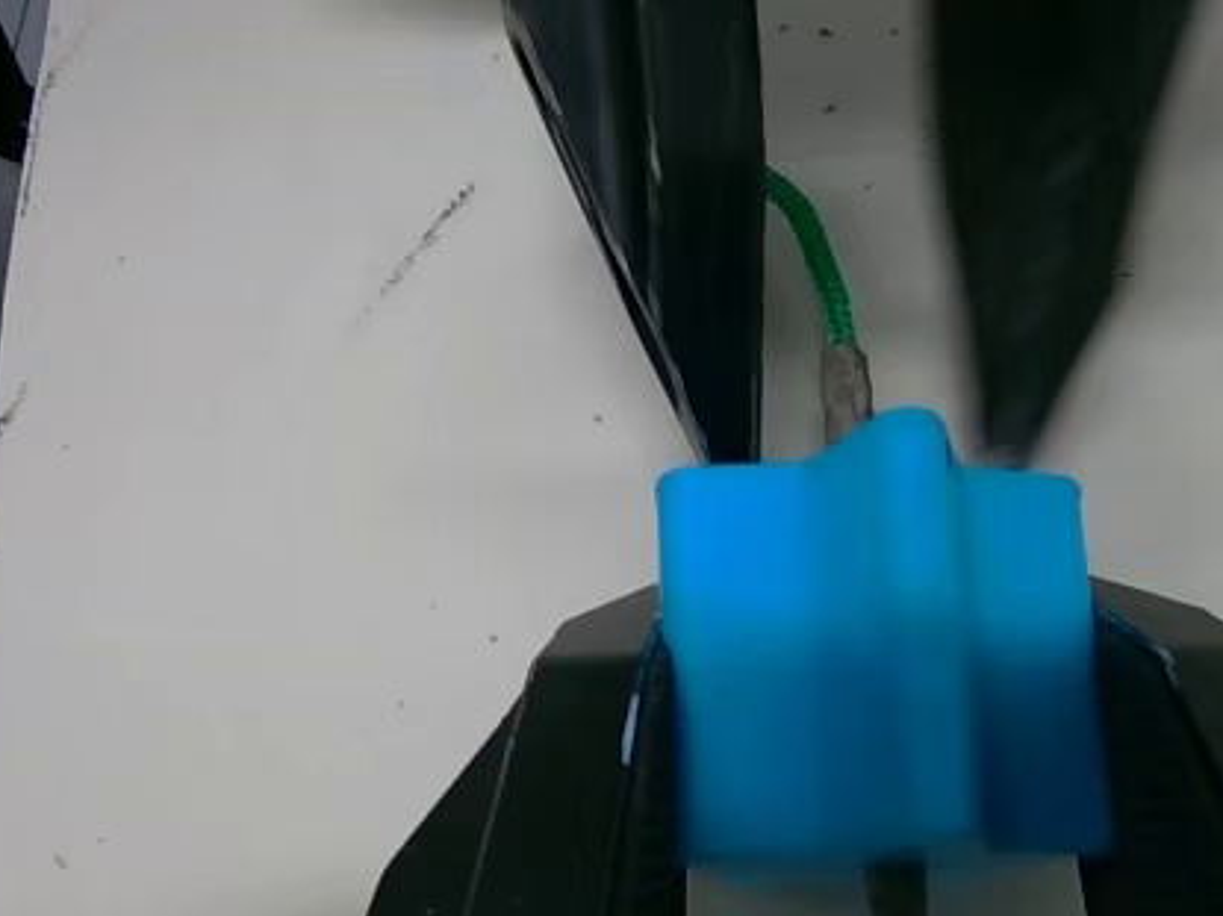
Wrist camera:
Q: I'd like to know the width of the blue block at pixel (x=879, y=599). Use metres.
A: Roughly 0.030 m.
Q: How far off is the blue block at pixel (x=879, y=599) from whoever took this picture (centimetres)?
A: Roughly 7.5 cm.
